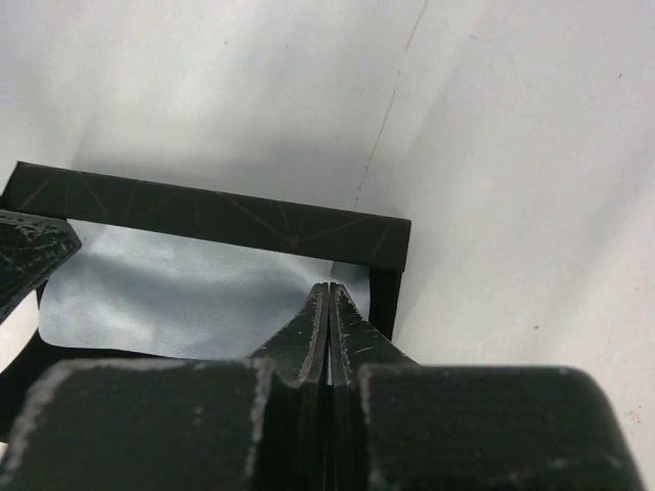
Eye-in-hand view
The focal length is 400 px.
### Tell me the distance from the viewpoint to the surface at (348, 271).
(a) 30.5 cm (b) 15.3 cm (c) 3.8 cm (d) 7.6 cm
b

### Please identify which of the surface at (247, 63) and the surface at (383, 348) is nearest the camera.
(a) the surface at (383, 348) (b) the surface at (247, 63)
a

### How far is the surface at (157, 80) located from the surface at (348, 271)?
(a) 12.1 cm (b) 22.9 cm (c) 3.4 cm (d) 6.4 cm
a

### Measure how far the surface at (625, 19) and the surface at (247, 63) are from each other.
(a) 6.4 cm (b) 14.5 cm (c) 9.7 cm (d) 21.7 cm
b

